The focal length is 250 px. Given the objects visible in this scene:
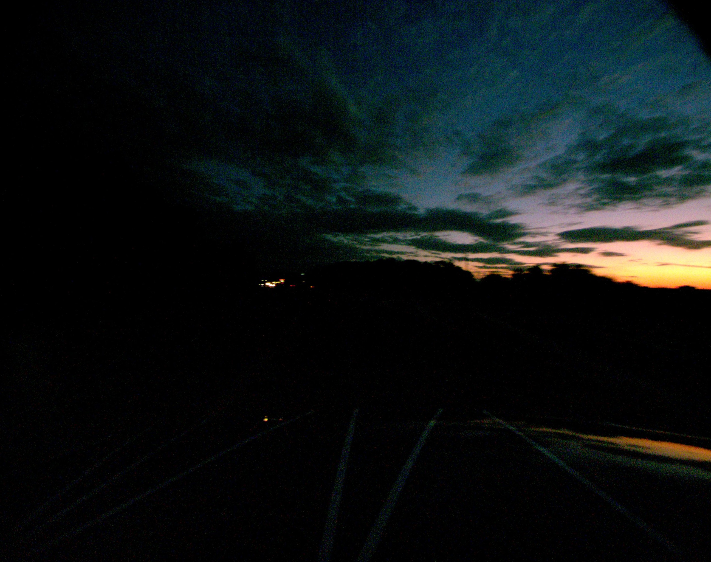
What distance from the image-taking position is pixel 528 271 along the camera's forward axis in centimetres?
6201

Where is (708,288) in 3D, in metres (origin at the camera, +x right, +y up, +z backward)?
(97.44, -1.24, -69.11)

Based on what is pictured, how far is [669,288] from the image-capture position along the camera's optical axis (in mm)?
73275

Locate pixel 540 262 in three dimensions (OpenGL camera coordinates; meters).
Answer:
(48.26, 5.60, -65.64)

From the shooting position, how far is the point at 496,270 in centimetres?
6982

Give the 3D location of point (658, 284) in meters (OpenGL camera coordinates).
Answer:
(90.77, -0.09, -75.14)

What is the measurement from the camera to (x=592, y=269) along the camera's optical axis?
64190 millimetres

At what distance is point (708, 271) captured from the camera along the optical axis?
6917cm

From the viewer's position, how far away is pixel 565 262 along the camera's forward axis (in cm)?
5913

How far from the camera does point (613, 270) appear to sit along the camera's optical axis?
213 feet

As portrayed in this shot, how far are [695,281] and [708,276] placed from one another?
2647 mm

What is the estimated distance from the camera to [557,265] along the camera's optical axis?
60733 mm

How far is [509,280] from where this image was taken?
64852 millimetres

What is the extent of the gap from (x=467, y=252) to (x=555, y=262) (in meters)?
23.8
